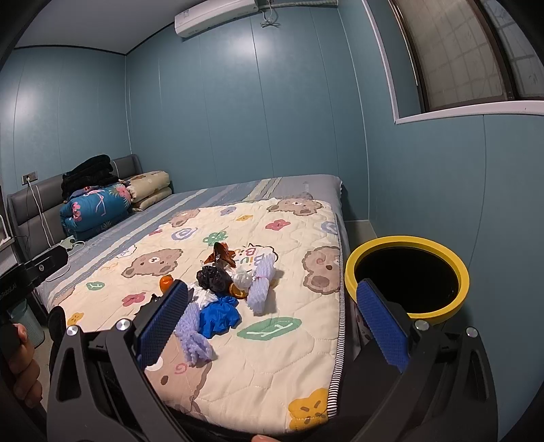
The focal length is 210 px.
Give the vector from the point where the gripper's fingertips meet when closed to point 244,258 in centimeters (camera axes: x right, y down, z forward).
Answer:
(-7.9, 6.9, 44.0)

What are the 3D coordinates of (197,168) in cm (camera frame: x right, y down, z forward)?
(-81.6, -55.5, 210.2)

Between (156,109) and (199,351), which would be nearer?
(199,351)

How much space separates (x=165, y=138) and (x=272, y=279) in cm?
230.1

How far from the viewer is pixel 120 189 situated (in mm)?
1452

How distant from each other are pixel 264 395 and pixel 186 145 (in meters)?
2.31

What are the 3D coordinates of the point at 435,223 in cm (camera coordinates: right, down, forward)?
(56.6, 1.1, 56.8)

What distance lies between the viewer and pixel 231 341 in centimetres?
29.8

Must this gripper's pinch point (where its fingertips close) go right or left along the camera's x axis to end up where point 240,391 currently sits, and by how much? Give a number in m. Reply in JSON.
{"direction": "left", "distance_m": 0.043}

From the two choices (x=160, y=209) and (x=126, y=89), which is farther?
(x=126, y=89)

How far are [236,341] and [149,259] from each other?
1.722 feet

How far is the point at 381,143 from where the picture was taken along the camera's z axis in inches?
45.66

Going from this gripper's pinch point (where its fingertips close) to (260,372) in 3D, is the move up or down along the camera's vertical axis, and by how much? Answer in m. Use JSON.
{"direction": "down", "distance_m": 0.169}

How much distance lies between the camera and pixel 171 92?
1.83 m

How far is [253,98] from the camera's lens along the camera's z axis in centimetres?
170.7

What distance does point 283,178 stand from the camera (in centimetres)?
183.3

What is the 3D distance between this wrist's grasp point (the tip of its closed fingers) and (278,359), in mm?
199

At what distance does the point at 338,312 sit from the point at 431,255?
0.927 feet

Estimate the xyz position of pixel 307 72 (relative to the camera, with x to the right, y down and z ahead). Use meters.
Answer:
(0.301, -1.313, 1.503)

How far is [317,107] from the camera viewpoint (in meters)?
1.61

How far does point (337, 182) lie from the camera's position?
163.2 cm

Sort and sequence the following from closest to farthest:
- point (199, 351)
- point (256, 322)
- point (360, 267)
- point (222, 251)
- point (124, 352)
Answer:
1. point (124, 352)
2. point (199, 351)
3. point (256, 322)
4. point (360, 267)
5. point (222, 251)

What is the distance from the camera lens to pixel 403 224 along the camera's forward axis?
3.043ft

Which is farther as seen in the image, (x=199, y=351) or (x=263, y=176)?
(x=263, y=176)

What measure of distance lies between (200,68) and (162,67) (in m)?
0.60

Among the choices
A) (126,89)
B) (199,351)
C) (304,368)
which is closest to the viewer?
(304,368)

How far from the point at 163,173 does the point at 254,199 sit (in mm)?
1408
